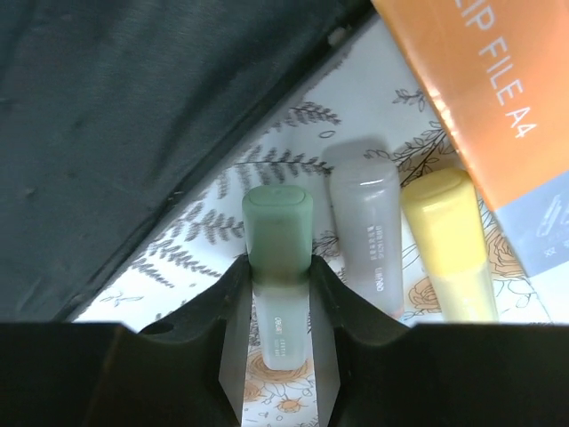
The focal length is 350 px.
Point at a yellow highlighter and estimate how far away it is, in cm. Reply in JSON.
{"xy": [439, 204], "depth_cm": 11.2}
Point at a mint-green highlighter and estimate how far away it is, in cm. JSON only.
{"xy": [277, 211], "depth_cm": 11.1}
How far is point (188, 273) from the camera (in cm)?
16.2
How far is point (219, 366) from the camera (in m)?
0.065
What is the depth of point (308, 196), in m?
0.114
